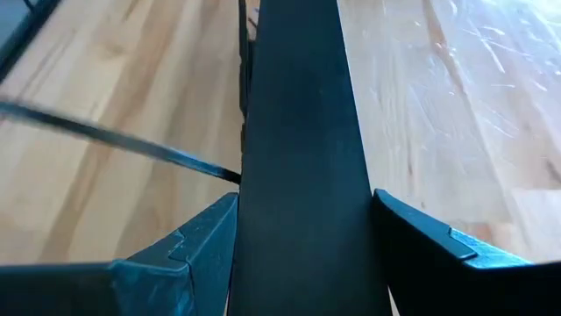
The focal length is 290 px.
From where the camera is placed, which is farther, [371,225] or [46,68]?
[46,68]

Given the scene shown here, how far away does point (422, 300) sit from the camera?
0.235 ft

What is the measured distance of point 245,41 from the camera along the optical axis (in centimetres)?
23.9

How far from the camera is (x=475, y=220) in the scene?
0.15m

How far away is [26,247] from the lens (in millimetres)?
160

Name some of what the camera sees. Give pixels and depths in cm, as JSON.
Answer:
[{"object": "flat black strip", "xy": [298, 132], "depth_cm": 10.8}]

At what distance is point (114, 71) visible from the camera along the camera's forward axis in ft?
0.76

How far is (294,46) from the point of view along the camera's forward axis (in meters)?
0.14

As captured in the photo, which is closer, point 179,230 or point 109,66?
point 179,230

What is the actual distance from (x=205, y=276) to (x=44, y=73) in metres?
0.27

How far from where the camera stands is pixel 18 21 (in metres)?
0.27

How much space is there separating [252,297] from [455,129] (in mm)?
172

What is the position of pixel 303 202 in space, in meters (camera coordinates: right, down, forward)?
(0.007, 0.014, 0.092)

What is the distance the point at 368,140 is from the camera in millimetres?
184

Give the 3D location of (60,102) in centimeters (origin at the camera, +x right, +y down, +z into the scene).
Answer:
(-17.1, -4.4, 21.7)

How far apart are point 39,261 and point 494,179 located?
0.865ft

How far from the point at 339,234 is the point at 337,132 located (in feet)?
0.13

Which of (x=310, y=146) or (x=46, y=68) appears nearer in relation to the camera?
(x=310, y=146)
